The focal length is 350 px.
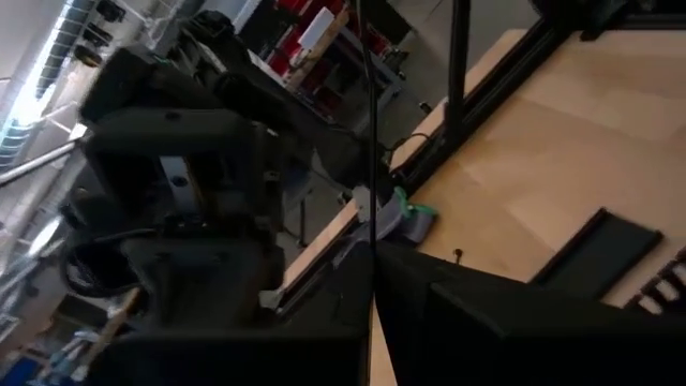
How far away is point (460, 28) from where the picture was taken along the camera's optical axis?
0.481 metres

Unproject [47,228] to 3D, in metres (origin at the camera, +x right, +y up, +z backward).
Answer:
(-3.801, -0.420, -4.385)

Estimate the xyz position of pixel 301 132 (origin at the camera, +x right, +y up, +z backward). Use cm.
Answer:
(-6.7, 9.7, -53.3)

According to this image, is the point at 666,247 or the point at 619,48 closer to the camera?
the point at 666,247

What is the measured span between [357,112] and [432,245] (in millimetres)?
2946

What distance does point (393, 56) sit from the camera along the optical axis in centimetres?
374.5

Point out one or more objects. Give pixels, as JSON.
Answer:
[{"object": "thin black ziptie", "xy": [373, 161]}]

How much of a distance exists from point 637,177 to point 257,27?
3922mm

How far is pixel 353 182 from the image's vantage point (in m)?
0.565

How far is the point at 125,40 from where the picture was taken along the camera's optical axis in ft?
12.656

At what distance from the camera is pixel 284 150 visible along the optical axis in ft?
0.860

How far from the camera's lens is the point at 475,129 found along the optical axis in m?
0.544

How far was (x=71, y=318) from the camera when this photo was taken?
13.167 feet

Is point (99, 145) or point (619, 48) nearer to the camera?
point (99, 145)

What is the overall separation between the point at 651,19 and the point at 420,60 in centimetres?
331.3

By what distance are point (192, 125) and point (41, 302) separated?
5684 mm

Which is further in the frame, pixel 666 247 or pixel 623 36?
pixel 623 36

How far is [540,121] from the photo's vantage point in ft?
1.442
